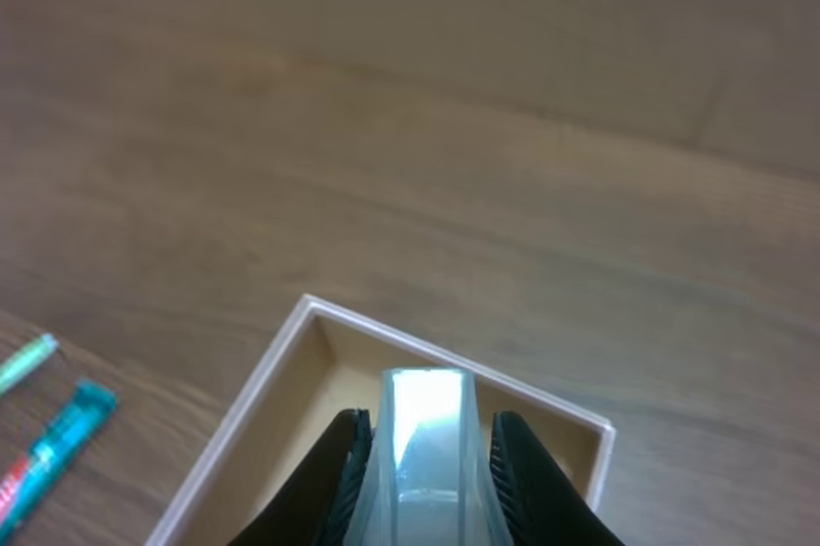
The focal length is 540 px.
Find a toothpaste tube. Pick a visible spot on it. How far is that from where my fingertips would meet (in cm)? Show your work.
Where the fingertips would meet: pixel (424, 443), depth ~ 9.5 cm
Toothpaste tube: pixel (38, 469), depth ~ 35.3 cm
Forward = object depth - fingertip depth = 35.3 - 9.5 = 25.8 cm
Right of the fingertips ~ -25.9 cm
Down from the fingertips ~ 11.3 cm
Total distance = sqrt(forward**2 + right**2 + down**2) = sqrt(25.8**2 + (-25.9)**2 + 11.3**2) = 38.3 cm
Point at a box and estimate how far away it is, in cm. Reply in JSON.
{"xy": [316, 375], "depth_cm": 36.9}
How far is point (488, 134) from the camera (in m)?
0.531
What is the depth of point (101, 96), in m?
0.583
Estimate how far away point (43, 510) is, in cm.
35.4
